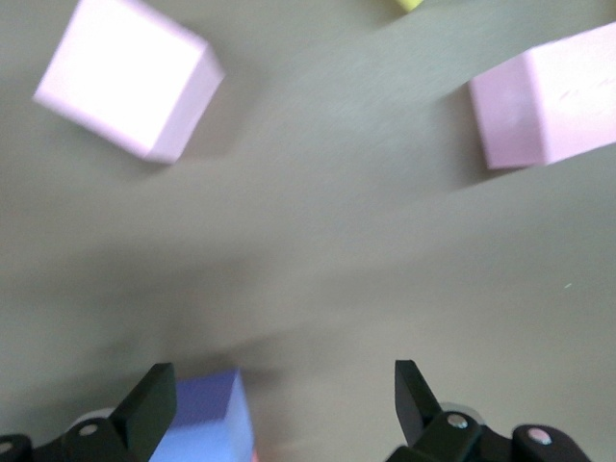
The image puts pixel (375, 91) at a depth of 25.1 cm.
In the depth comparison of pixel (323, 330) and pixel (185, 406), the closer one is pixel (185, 406).
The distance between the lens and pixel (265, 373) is 27.2 cm.
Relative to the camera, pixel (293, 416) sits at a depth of 27.9 cm.
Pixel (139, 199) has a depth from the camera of 24.3 cm.
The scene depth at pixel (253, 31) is 23.8 cm.
